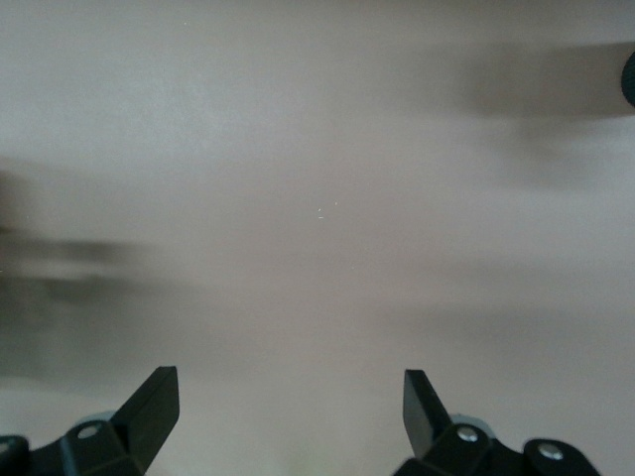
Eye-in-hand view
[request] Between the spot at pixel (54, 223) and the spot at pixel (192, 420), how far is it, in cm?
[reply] 40.5
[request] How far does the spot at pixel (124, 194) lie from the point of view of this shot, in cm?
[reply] 60.1
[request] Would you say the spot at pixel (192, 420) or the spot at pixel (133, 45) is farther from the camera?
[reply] spot at pixel (192, 420)
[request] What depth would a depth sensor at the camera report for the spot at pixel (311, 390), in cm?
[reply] 64.1
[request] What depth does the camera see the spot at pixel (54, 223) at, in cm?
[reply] 61.7
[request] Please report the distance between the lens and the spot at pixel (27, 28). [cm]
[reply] 56.5
